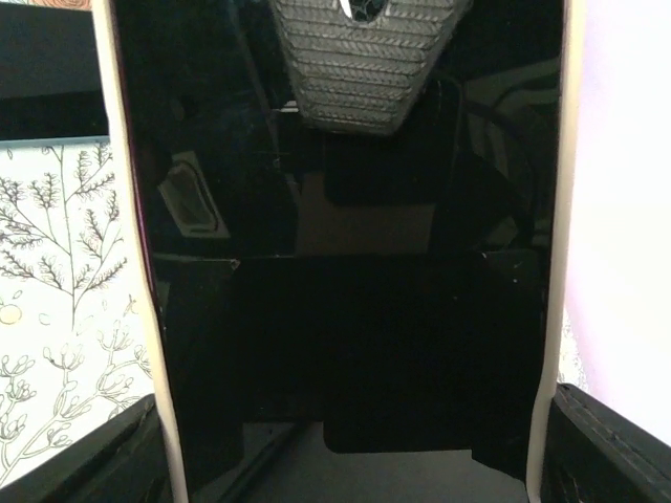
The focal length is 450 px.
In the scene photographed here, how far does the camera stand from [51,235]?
0.226 meters

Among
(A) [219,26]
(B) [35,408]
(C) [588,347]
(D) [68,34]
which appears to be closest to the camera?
(A) [219,26]

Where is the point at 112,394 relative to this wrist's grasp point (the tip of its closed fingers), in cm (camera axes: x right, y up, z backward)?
(-11.8, -3.8, -13.5)

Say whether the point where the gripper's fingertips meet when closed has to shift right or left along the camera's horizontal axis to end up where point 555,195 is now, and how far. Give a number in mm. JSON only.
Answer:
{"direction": "right", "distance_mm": 32}

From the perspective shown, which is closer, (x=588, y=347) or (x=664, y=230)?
(x=664, y=230)

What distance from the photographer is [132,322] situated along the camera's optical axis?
24.1 cm

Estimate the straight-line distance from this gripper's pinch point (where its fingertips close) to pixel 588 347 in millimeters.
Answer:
465

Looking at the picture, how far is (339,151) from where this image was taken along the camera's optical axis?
0.248 ft

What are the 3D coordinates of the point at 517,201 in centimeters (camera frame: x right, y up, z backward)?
(3.1, 0.9, -7.6)

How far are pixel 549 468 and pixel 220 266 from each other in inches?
2.91

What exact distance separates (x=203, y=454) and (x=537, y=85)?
0.290 ft

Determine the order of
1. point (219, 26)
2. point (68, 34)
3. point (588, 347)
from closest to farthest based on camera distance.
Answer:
point (219, 26), point (68, 34), point (588, 347)

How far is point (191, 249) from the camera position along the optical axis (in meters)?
0.080

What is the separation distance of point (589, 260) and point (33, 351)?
1.537 ft

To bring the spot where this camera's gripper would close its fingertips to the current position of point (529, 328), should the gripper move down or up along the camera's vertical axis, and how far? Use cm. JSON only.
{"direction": "up", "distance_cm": 2.1}

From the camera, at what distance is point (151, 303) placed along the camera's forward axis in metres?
0.081

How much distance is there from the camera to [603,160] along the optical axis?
16.50 inches

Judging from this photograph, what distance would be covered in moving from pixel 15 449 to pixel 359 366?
0.668 ft

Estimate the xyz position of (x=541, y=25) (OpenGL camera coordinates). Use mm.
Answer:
(32, 35, -69)

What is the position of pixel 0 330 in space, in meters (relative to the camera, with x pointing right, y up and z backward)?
(-0.154, -0.036, -0.209)

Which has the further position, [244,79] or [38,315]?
[38,315]

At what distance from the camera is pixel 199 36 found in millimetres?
72

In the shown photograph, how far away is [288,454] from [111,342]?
0.592 ft

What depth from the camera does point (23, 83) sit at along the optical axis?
225 millimetres

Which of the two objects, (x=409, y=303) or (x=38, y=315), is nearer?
(x=409, y=303)

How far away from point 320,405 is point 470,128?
0.057m

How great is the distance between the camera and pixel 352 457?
8.7 cm
